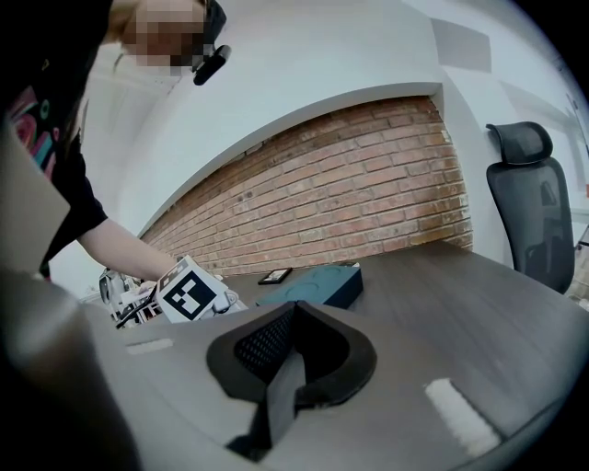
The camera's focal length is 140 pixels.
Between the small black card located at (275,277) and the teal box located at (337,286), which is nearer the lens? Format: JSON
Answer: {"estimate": "teal box"}
